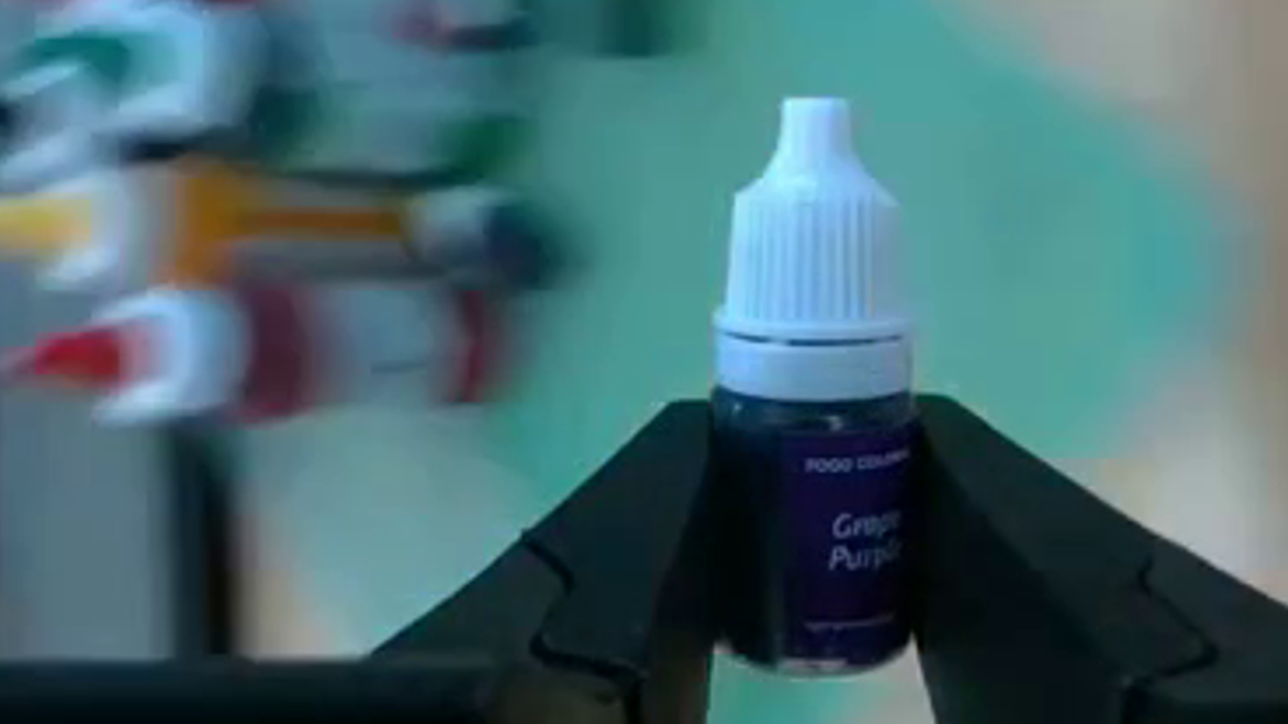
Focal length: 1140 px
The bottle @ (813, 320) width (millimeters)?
16 millimeters
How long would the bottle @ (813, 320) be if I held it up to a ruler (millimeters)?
49 millimeters
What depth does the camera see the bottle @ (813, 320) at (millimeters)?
93 millimeters
